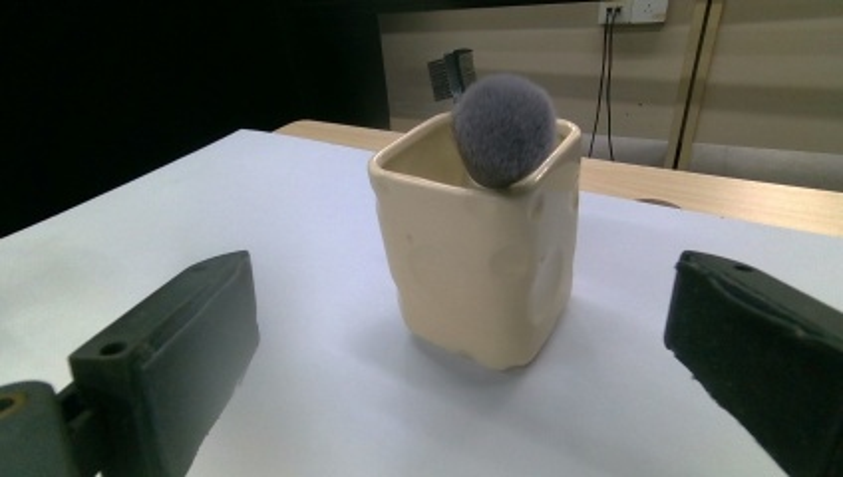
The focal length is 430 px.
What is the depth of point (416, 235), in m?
0.19
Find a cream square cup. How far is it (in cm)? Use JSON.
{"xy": [478, 241], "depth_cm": 17.3}
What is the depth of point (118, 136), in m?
0.83
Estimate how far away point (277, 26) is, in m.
1.05
